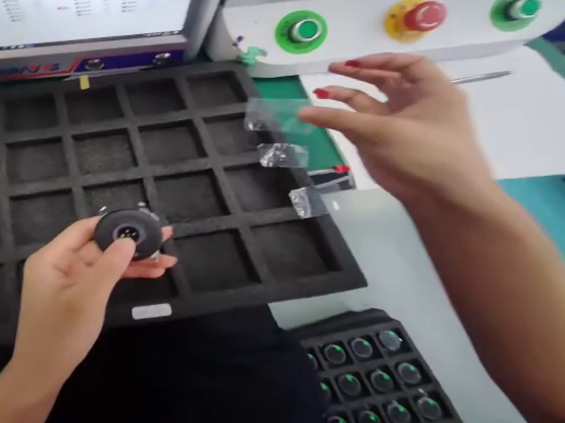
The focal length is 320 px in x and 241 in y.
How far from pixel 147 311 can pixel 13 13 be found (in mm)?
356

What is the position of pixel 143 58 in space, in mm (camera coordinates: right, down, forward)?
(-132, -222, 314)

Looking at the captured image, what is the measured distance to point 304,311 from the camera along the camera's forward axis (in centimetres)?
101.3

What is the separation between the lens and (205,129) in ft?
1.04

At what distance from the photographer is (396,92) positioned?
0.28m

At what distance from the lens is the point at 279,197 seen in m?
0.36

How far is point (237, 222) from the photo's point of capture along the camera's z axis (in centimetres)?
30.8

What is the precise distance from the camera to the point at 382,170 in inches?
9.98

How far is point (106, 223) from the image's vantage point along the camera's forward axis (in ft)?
0.63

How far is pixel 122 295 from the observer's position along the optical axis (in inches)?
11.12

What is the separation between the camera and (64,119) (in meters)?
0.26

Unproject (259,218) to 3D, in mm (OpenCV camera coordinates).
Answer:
(-18, 10, 317)

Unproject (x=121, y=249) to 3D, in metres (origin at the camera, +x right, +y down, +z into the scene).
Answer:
(-0.088, 0.036, 0.187)
